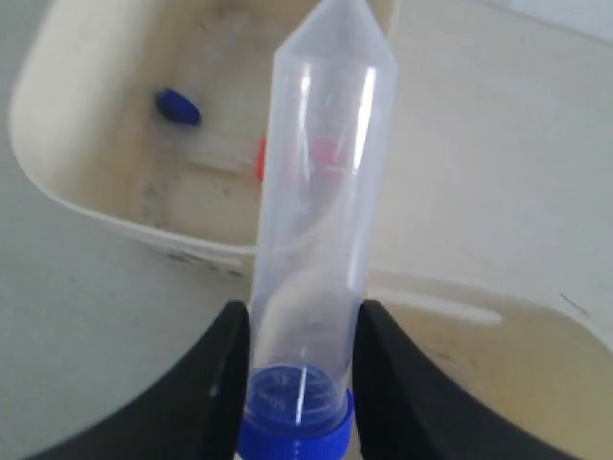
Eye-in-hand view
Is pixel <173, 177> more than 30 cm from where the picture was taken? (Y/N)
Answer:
Y
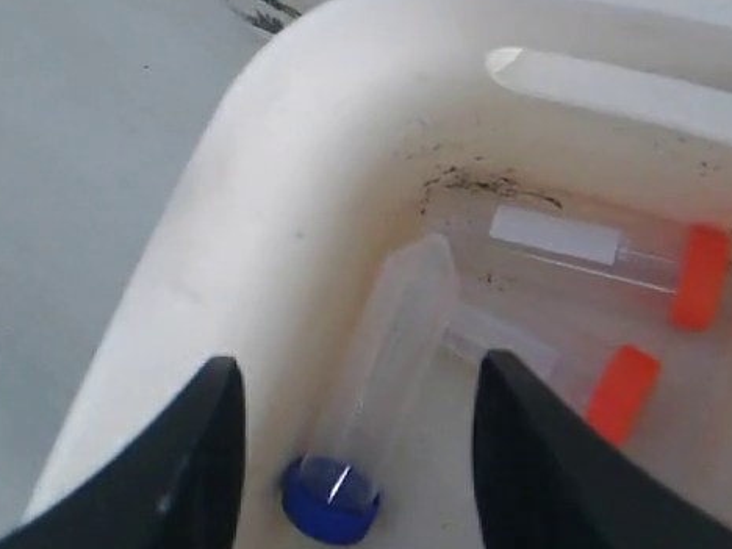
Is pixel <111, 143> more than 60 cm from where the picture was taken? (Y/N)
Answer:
N
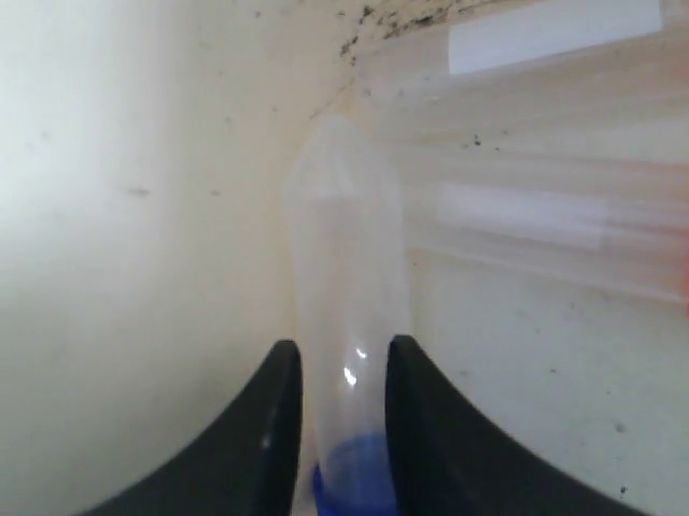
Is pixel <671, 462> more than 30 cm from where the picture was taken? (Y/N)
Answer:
N
